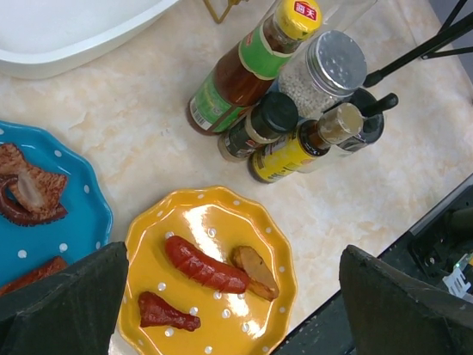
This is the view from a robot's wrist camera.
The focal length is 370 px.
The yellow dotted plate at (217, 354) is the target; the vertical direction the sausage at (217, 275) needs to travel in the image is down.
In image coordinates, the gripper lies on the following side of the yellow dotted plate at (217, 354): right.
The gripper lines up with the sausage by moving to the left.
